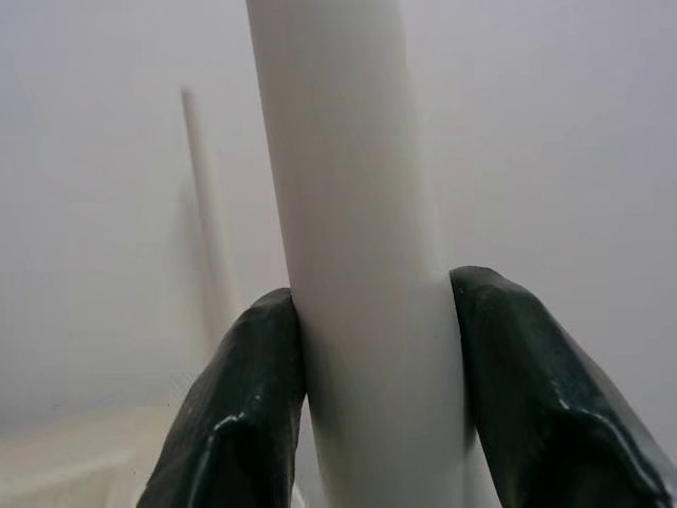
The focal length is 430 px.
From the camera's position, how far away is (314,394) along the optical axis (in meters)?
0.082

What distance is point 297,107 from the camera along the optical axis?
0.074 meters

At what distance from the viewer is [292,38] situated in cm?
7.2

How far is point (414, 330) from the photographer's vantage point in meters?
0.074

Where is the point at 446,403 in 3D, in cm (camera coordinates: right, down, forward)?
(1.9, 2.8, 7.7)

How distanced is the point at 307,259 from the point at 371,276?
13 millimetres

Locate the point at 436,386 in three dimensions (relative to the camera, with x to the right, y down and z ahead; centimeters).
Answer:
(1.7, 2.4, 7.6)

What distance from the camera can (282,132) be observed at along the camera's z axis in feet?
0.253

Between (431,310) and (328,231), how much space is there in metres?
0.023

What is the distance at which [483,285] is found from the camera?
0.075 meters

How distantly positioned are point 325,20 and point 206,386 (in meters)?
0.060

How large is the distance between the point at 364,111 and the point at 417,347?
42 millimetres

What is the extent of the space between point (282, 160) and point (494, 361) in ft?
0.164

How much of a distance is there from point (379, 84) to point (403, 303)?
0.038m

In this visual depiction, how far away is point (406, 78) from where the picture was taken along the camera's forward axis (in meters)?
0.076

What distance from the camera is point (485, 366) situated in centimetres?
7.1

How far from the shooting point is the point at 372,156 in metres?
0.074

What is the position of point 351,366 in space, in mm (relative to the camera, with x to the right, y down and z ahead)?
(2, 21, 77)
